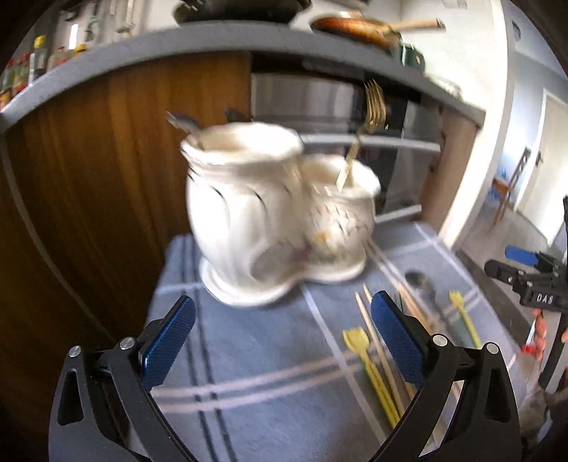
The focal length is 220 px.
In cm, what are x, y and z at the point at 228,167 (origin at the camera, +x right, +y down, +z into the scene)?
(-3.1, -3.8, 11.6)

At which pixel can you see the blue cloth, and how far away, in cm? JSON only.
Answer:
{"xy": [269, 359], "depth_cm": 16.8}

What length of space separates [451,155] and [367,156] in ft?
1.670

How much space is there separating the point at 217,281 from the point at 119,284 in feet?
1.144

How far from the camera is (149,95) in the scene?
0.713 feet

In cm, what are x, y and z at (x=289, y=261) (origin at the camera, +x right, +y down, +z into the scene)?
(0.4, 2.2, 18.1)

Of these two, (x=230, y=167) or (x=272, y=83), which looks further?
(x=272, y=83)

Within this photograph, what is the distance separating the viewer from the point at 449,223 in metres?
0.908

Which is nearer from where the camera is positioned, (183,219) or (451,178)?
(183,219)

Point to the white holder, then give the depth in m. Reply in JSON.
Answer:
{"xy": [280, 213], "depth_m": 0.143}

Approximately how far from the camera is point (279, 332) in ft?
0.625

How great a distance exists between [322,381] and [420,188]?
0.704 m

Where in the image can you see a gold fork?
(373,106)

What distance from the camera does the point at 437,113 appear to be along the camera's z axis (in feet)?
1.564

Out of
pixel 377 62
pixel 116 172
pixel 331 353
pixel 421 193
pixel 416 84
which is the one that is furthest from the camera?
pixel 421 193

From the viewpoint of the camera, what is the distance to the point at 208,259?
170mm

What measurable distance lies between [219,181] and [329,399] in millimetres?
185

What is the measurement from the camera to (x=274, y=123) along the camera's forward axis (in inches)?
13.06

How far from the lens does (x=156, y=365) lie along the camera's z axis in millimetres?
62

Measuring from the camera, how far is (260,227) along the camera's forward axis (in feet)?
0.462
